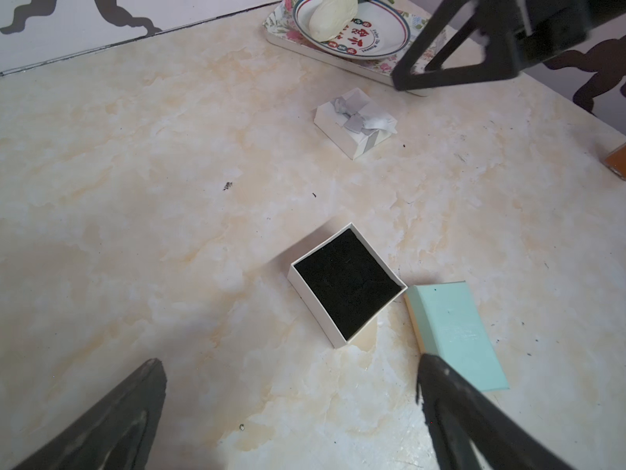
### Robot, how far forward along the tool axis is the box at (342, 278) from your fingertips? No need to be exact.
12 cm

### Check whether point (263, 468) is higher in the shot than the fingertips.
no

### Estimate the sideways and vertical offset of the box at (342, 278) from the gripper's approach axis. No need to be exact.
5 cm to the right and 5 cm down

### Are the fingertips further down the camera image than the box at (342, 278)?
yes

